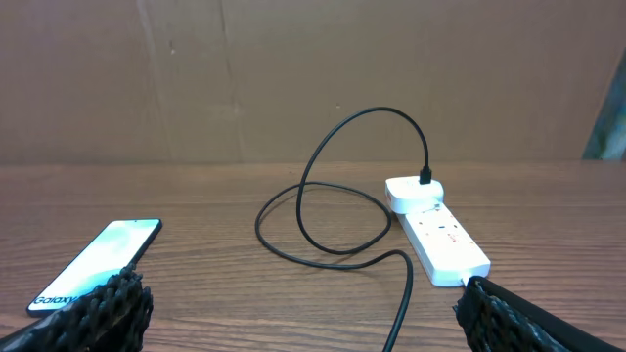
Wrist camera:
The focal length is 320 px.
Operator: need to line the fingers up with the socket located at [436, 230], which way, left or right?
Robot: Right
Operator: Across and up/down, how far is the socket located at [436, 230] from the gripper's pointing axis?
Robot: Right 14.6 centimeters; down 14.3 centimeters
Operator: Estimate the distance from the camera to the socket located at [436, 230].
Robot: 37.2 centimeters
